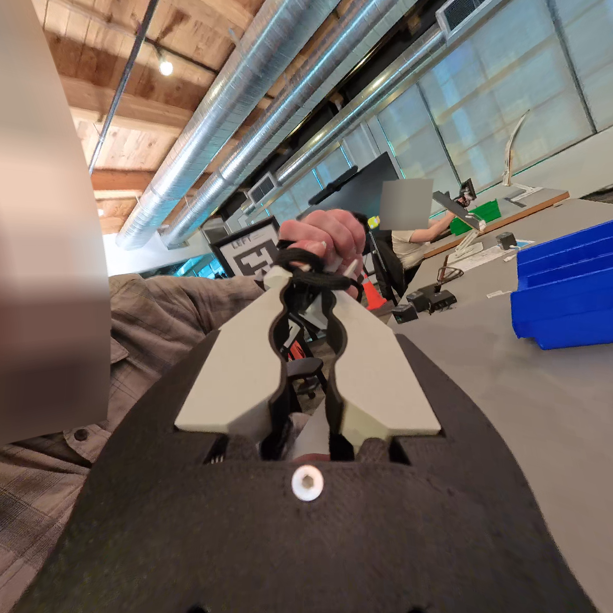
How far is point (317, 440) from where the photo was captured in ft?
1.429

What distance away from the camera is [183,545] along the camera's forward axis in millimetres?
42

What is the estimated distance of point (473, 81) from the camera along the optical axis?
375.1cm

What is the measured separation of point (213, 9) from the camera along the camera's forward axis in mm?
2081

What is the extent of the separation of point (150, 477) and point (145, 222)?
481.5cm

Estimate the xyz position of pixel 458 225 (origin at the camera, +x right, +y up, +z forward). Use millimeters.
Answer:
(1031, 549, 1739)

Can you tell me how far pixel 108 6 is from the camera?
1.964 meters

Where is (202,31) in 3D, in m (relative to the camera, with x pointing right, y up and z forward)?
(-1.001, 2.652, 2.477)

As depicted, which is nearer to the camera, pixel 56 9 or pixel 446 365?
pixel 446 365

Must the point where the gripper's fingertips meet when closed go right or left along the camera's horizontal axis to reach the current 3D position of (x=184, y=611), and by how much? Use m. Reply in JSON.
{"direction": "left", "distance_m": 0.018}

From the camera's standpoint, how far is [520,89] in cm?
356.1

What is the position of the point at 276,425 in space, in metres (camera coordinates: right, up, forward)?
(-0.009, -0.035, 0.076)

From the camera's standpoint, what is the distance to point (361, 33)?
8.236ft

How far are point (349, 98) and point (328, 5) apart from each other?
2313mm

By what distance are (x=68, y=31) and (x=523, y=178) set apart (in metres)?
5.334

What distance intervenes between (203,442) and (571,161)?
5.370m

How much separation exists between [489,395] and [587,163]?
5.077 meters

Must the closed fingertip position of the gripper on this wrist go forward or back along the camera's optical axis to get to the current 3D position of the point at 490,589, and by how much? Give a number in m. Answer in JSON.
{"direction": "back", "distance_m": 0.114}

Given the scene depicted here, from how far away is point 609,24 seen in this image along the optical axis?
3.040m

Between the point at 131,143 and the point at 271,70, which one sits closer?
the point at 271,70

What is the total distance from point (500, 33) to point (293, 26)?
3294 mm

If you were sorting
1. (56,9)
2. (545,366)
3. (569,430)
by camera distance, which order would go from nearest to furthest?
(569,430), (545,366), (56,9)

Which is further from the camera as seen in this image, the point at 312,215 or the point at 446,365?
the point at 446,365

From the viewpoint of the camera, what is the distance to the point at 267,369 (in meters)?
0.079

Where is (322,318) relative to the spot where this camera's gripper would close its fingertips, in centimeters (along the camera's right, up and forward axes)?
(1.1, -2.3, 3.0)

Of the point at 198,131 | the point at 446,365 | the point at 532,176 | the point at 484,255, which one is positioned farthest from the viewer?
the point at 532,176

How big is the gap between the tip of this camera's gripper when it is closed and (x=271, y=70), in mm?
3227
